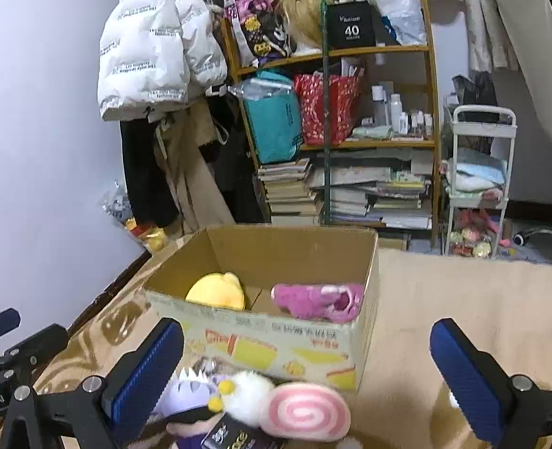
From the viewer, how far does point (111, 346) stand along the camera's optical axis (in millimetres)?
407

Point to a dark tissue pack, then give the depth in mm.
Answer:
(244,446), 213 mm

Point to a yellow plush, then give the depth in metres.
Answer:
(218, 292), 0.369 metres

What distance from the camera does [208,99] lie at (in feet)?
3.594

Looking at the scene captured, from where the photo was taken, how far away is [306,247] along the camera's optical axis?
36.4 centimetres

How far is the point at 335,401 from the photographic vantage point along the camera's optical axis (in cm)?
21.8

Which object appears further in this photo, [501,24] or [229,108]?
[229,108]

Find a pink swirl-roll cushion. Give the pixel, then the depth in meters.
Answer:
(306, 411), 0.214 meters

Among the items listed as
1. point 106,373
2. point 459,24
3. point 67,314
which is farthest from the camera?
point 67,314

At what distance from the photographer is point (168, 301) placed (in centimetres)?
29.1

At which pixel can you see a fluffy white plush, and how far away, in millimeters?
(247, 392), 247 millimeters

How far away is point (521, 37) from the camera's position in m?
0.507

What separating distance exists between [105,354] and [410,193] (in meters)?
1.029

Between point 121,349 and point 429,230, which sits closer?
point 121,349

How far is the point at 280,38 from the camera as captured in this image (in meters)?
0.910

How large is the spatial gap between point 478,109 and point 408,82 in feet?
1.512

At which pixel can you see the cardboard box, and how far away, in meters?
[359, 349], 0.241 meters

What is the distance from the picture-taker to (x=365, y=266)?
13.39 inches

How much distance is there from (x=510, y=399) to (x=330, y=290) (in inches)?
10.56

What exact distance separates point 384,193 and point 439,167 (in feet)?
0.777

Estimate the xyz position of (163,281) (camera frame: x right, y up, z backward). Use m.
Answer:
(-0.142, -0.069, -0.343)

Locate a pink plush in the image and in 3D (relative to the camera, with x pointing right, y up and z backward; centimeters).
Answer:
(318, 301), at (4.7, -8.6, -31.9)

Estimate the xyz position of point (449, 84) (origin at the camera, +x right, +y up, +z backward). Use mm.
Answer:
(669, 567, -920)
